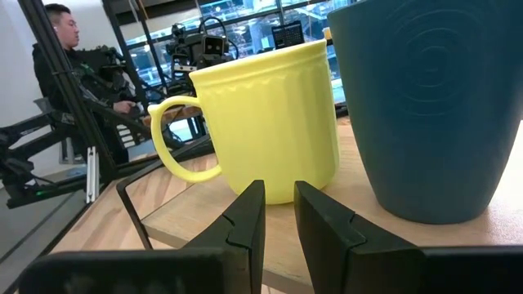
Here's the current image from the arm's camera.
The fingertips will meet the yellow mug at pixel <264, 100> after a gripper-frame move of 0.9 centimeters left, 3.0 centimeters up and 3.8 centimeters forward.
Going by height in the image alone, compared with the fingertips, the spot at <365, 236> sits lower.
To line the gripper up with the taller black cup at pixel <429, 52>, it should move 4.6 centimeters right and 5.4 centimeters up.
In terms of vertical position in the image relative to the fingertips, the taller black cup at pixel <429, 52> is further up.
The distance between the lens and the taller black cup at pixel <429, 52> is 8.9 centimeters.
